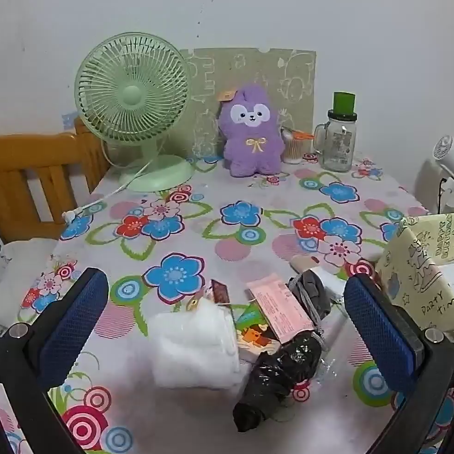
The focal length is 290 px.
- Suppose a depth sensor read the green fan at <133, 80> as exactly as far away as the pink packet at <281, 309>, and the reading for the pink packet at <281, 309> was accurate. Was the reading for the green fan at <133, 80> too high or too low? Format: JSON
- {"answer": "too low"}
- In a depth visualization where nearer surfaces are drawn brighter, which would appear brighter, the purple plush at <253, 147> or the pink packet at <281, 309>? Format: JSON
- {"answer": "the pink packet"}
- If this photo were printed across a two-page spread, which page would the green fan at <133, 80> be on, left or right? Format: JSON
- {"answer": "left"}
- Keeping the green fan at <133, 80> visible while masking the purple plush at <253, 147>, from which side of the image should a card slide in: left or right? Format: JSON
- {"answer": "right"}
